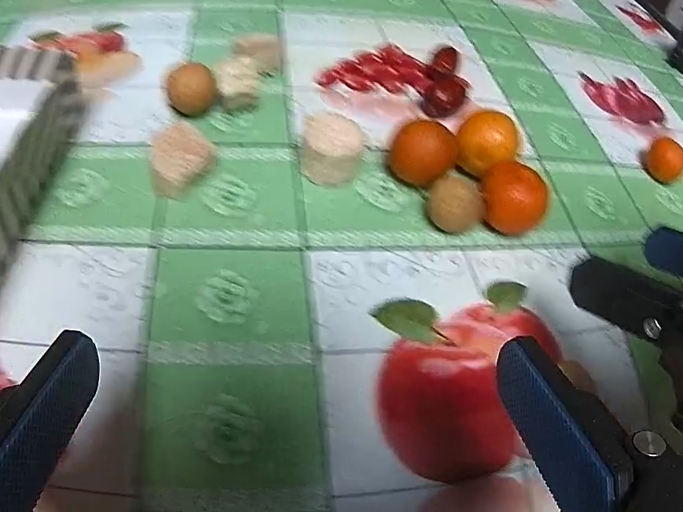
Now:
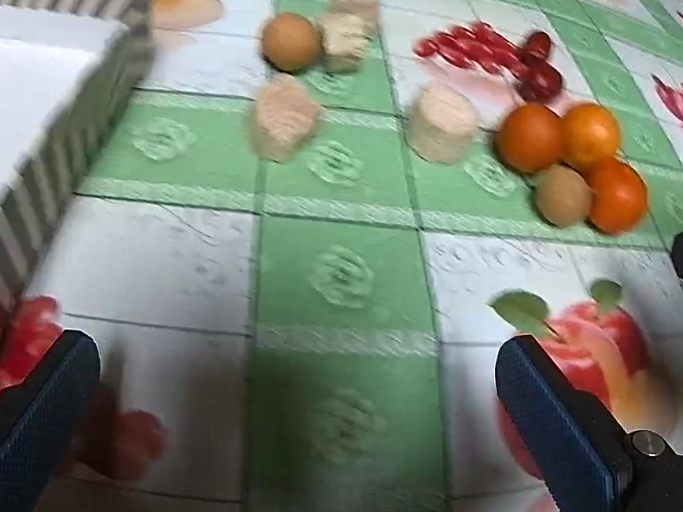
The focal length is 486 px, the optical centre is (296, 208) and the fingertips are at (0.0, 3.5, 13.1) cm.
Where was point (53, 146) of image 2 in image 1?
[0, 194]
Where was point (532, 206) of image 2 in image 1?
[425, 217]
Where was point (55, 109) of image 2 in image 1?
out of view
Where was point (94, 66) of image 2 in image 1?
[27, 121]
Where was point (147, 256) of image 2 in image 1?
[59, 288]
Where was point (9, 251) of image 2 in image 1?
out of view
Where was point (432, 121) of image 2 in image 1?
[316, 148]
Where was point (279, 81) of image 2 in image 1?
[178, 126]
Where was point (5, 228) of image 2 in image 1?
out of view
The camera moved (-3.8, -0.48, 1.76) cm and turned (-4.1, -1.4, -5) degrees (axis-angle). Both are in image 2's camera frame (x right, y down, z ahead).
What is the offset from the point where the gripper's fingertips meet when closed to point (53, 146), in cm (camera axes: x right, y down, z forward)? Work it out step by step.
In image 1: (0, 194)
Lens distortion: too large to triangulate
Depth ~ 13.0 cm
Right of the camera ~ -7.2 cm
Down from the camera ~ -1.8 cm
Offset = (right, down, depth) - fingertips = (-7.2, -1.8, 13.0) - (0.0, 3.5, 13.1) = (-7.2, -5.3, -0.1) cm
Between the fingers? no
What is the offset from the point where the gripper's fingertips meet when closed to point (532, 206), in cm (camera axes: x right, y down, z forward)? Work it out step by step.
In image 1: (425, 217)
Lens distortion: too large to triangulate
Depth ~ 18.9 cm
Right of the camera ~ 10.0 cm
Down from the camera ~ -0.1 cm
Offset = (right, down, depth) - fingertips = (10.0, -0.1, 18.9) - (0.0, 3.5, 13.1) = (10.0, -3.6, 5.8) cm
Between the fingers? no
